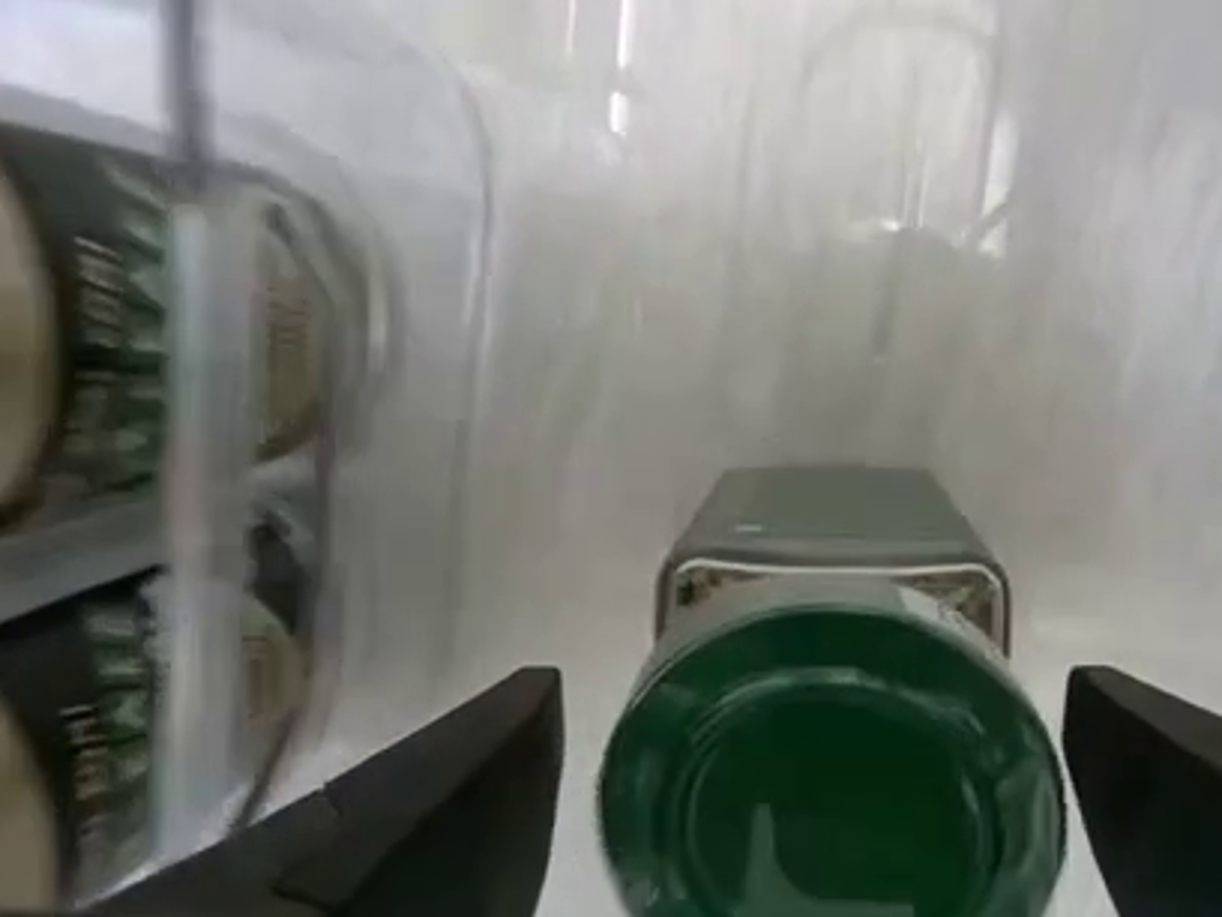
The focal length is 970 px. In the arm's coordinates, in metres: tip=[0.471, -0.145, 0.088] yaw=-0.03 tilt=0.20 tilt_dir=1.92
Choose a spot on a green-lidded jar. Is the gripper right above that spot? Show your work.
Green-lidded jar: pixel (834, 804)
Where the gripper would land: (819, 706)
Gap right in the picture ≈ 0.001 m
Gap up in the picture ≈ -0.003 m
Picture right, in the arm's axes = (cos(yaw), sin(yaw)) = (cos(-0.03), sin(-0.03)) = (1.000, -0.030)
Picture up, in the arm's axes = (-sin(yaw), cos(yaw)) = (0.030, 1.000)
Move = gap right · picture right + gap up · picture up = 0.001 · (1.000, -0.030) + (-0.003) · (0.030, 1.000) = (0.001, -0.003) m
New position = tip + move = (0.471, -0.145) + (0.001, -0.003) = (0.472, -0.148) m
Length of the move = √(0.001² + (-0.003)²) = 0.003 m
Lined up (within 0.02 m)? 0.003 < 0.02, so yes
